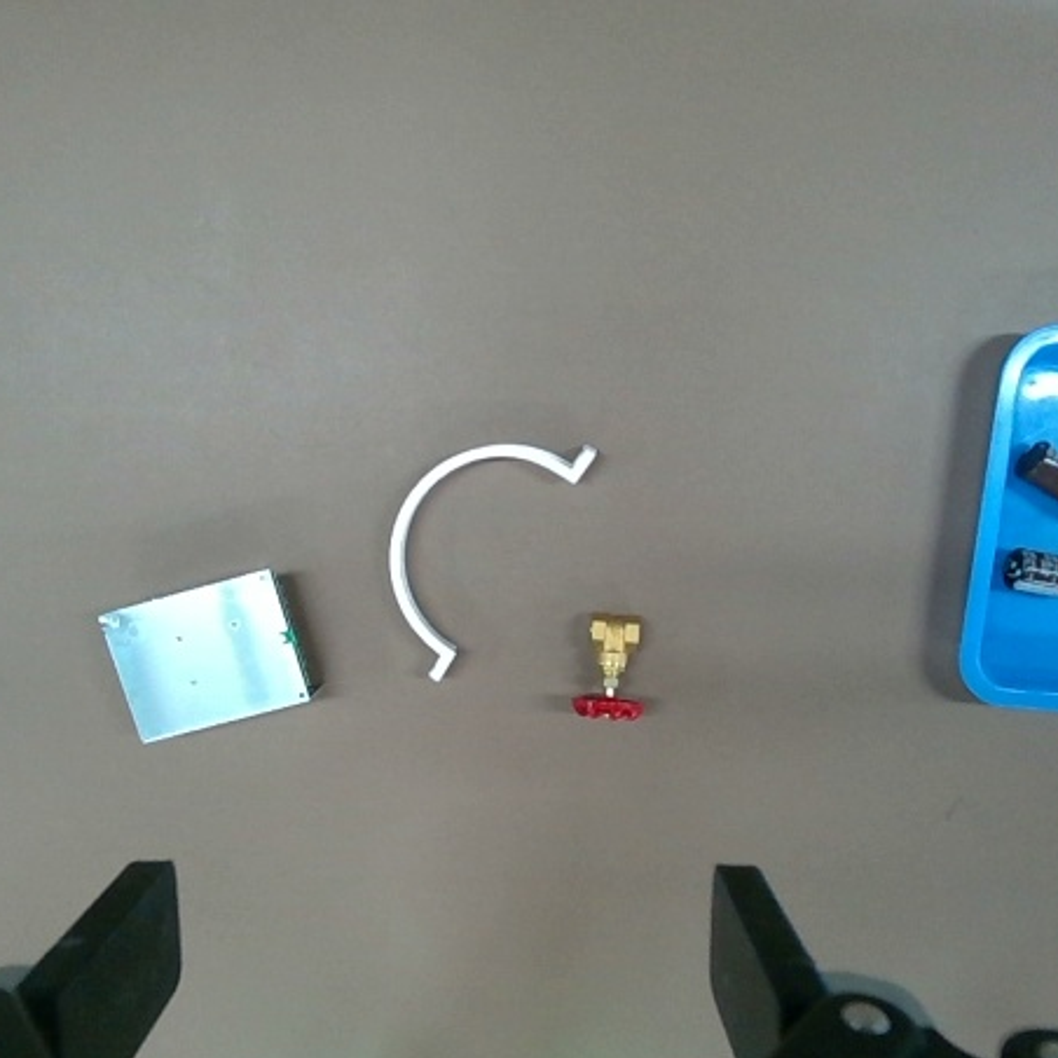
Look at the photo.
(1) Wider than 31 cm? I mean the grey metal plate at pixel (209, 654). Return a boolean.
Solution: false
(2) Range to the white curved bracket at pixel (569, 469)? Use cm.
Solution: 62.8 cm
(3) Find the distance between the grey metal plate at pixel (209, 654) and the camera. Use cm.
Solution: 64.3 cm
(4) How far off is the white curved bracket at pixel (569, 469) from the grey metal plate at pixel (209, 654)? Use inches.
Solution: 11.2 in
